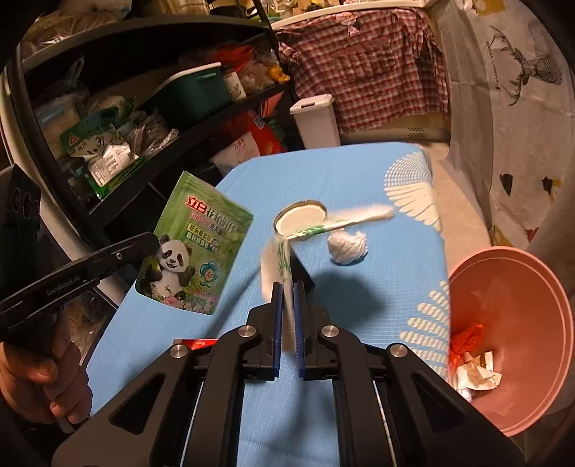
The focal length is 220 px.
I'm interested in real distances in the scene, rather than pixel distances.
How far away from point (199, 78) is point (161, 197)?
1.215ft

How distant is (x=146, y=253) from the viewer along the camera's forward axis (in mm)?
154

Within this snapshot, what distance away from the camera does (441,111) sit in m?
0.79

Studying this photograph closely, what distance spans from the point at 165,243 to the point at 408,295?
0.749ft

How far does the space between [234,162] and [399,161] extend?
516 mm

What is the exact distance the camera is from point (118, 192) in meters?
0.31

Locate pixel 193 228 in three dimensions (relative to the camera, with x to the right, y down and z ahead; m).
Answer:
(-0.086, -0.007, 0.192)

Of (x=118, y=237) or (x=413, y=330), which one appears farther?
(x=118, y=237)

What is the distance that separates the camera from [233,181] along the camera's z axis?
0.50 metres

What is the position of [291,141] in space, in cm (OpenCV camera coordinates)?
(2.1, -52.0, 114.2)

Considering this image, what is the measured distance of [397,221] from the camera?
0.26 meters

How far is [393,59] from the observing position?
27.91 inches

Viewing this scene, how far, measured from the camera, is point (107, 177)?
0.31 meters

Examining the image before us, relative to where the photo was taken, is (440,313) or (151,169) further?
(151,169)

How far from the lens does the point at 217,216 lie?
0.21 meters

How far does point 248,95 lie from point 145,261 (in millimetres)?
850

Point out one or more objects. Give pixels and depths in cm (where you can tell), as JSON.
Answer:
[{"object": "white lidded bin", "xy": [316, 122], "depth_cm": 91.9}, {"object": "round jar lid", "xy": [298, 217], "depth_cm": 32.3}, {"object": "crumpled white tissue ball", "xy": [347, 246], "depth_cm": 22.7}, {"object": "pink basin", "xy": [521, 280]}]

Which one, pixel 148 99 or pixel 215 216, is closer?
pixel 215 216
